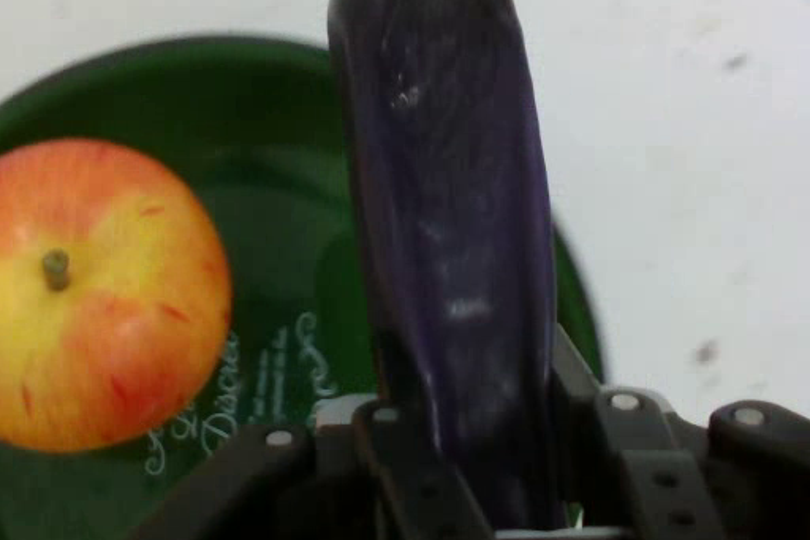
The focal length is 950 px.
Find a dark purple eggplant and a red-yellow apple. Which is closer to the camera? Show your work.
Dark purple eggplant: at (453, 209), depth ≈ 17.4 cm
Red-yellow apple: at (68, 295), depth ≈ 23.4 cm
Compare the depths: 17.4 < 23.4
Answer: dark purple eggplant
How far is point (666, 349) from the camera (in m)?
0.308
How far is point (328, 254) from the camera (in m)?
0.309
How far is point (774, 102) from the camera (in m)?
0.326
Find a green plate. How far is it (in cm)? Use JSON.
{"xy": [287, 98], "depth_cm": 29.8}
